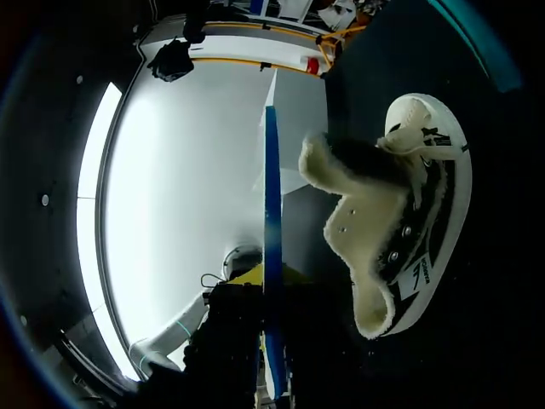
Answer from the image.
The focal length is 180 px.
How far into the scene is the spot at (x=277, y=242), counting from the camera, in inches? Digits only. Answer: 3.4
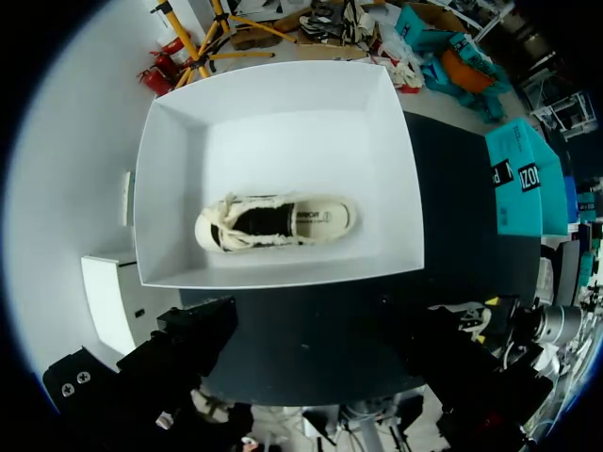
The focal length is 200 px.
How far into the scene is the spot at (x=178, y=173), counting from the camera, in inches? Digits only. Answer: 12.4
